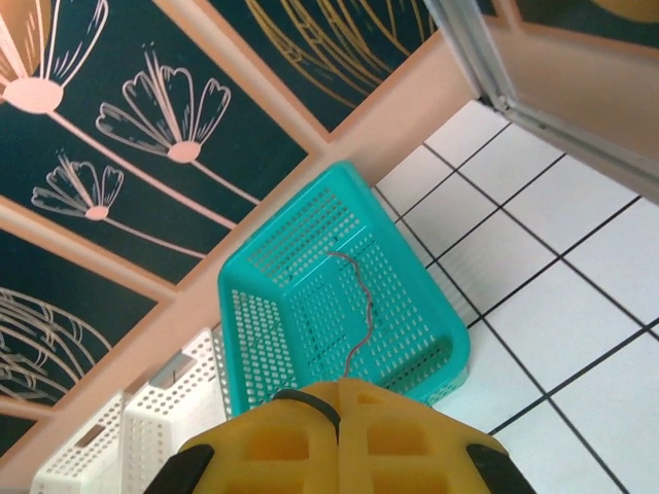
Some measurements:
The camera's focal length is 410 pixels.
The actual distance between the spot at (611, 295) and the spot at (200, 221) is close to 524 millimeters.
Between the spot at (200, 221) and the spot at (514, 36), the more distant from the lens is the spot at (200, 221).
The vector from the spot at (514, 36) to the spot at (568, 188) has a length of 208 millimeters.
The camera depth at the spot at (393, 126) is 624 millimeters.
Comparing how far the spot at (568, 188) and the spot at (136, 466) are from the camera, the nearer is the spot at (568, 188).
